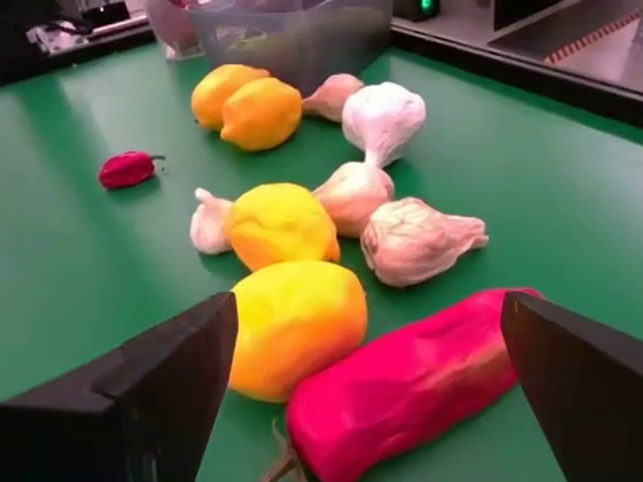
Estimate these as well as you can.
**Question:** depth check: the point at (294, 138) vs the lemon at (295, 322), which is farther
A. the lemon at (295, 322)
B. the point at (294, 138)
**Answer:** B. the point at (294, 138)

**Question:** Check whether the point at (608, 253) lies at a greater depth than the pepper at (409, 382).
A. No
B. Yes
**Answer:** B. Yes

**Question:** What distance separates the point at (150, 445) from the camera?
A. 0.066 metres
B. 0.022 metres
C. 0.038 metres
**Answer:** A. 0.066 metres

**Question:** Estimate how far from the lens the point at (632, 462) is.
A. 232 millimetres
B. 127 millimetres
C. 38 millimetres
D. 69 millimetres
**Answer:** D. 69 millimetres

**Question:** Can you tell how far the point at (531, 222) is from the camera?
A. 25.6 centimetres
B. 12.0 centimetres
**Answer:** A. 25.6 centimetres

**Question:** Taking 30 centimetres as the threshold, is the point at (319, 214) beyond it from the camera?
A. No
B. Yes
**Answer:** A. No

